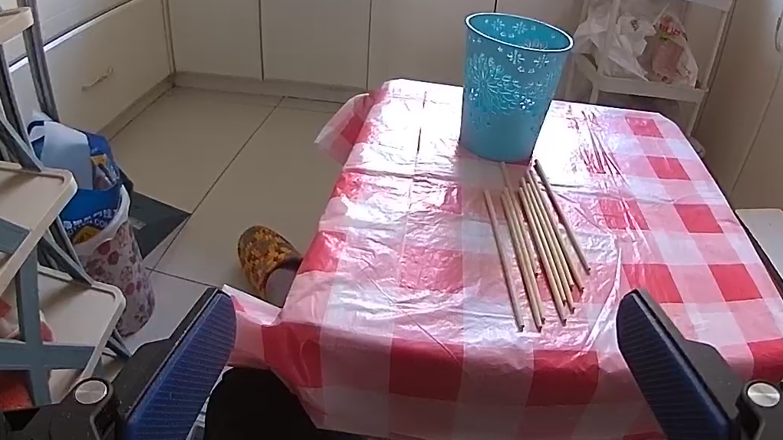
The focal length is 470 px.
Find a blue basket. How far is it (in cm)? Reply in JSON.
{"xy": [513, 57], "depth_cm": 50.3}
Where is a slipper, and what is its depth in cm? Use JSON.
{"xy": [266, 251], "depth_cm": 90.2}
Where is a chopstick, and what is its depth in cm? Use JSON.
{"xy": [547, 185], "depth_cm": 54.9}
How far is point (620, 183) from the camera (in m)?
0.57
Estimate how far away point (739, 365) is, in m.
0.33
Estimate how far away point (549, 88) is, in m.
0.54
